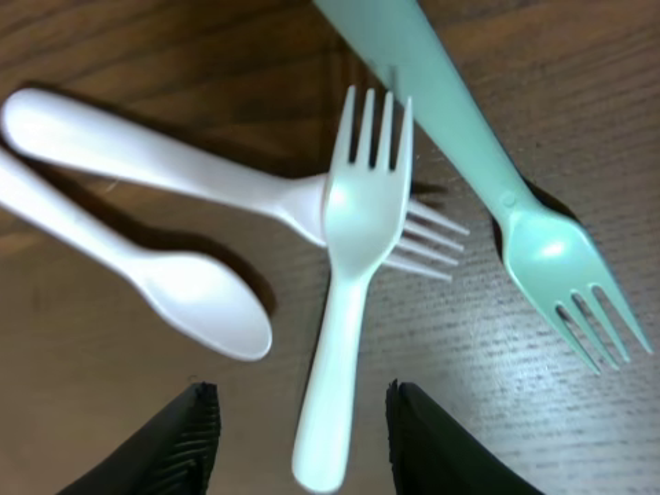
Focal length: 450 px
What's the distance from the claw tips to the white fork seen at (x=61, y=131)? Don't use digits.
Answer: twelve centimetres
What lateral correction lines the TCP up with the white spoon seen at (x=194, y=290)? Don't use digits.
Answer: four centimetres to the left
How much does the wrist need to advance for the fingertips to be even with the white spoon seen at (x=194, y=290)? Don't use digits.
Answer: seven centimetres
